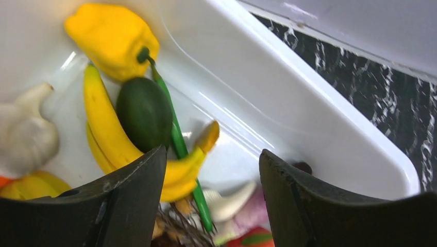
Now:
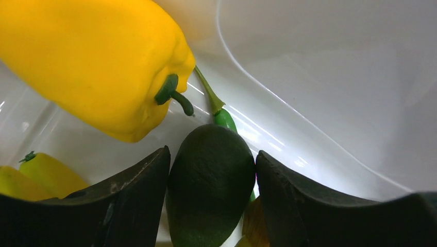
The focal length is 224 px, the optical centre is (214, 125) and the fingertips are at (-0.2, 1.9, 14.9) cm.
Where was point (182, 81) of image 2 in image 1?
[151, 54]
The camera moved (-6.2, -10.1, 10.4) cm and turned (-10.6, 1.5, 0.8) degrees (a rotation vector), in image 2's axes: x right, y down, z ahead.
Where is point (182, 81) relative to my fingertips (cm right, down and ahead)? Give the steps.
In image 1: (151, 54)
Lens distortion: small
Without the rotation = (151, 54) rotated by (10.6, -1.5, -0.8) degrees = (138, 5)
Parallax in y = 5 − 81 = -76 px
Pixels from centre = 5 − 125 = -120 px
Depth = (focal length × move down − pixels from centre × move ahead) / parallax = (224 × (-10.1) − (-120) × 10.4) / (-76) = (-2262.4 − (-1248)) / (-76) = -1014.4 / (-76) = 13.3 cm
Right of the camera = (x − centre x) × depth / focal length = (182 − 214) × 13.3 / 224 = -1.9 cm
Down from the camera = (y − centre y) × depth / focal length = (81 − 125) × 13.3 / 224 = -2.6 cm
From the fingertips = (right, down, depth) − fingertips = (-1.9, -2.6, 13.3) − (-0.2, 1.9, 14.9) = (-1.7, -4.5, -1.6) cm
Between the fingers? no
